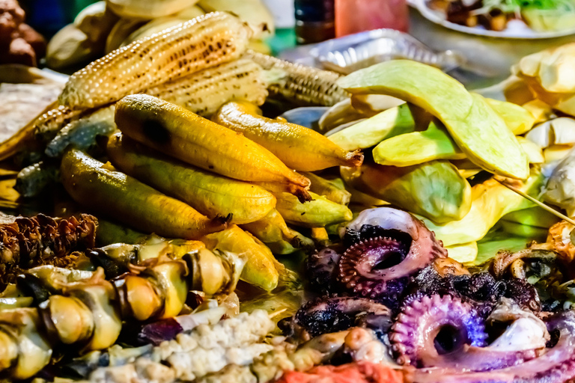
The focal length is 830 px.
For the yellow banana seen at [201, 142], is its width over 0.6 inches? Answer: yep
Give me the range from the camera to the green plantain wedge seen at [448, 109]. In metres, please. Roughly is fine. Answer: Approximately 0.58 metres.
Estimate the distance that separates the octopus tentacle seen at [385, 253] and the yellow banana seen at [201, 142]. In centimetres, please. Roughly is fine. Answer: roughly 14 centimetres
